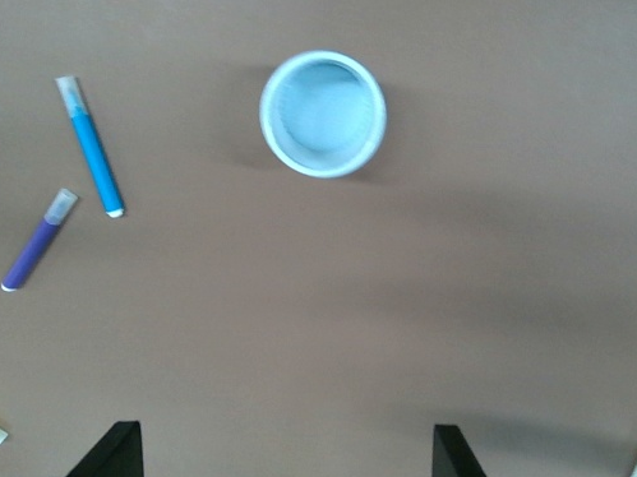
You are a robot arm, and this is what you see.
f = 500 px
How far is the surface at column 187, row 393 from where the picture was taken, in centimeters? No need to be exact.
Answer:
about 56 cm
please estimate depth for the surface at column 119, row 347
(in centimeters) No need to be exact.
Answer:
about 54 cm
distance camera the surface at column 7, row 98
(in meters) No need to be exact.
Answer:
about 0.46 m
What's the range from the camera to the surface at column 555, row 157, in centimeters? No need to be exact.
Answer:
about 47 cm
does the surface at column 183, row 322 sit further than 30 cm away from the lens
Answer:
yes
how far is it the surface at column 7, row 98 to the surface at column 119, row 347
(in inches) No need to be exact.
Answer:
about 11 in
